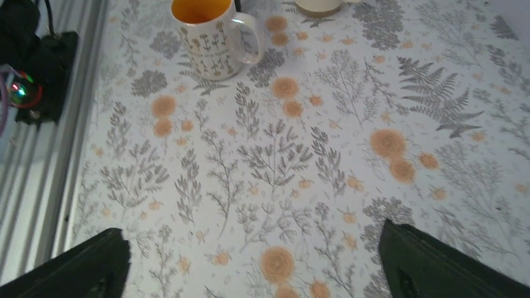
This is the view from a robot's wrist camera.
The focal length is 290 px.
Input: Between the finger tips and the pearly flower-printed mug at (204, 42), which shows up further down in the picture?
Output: The finger tips are further down in the picture.
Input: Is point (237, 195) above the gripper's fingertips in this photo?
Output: Yes.
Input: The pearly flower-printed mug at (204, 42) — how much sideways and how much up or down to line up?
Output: Move 7.9 centimeters to the left and 2.6 centimeters up.
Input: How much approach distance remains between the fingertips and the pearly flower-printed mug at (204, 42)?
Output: 33.8 centimeters ahead.
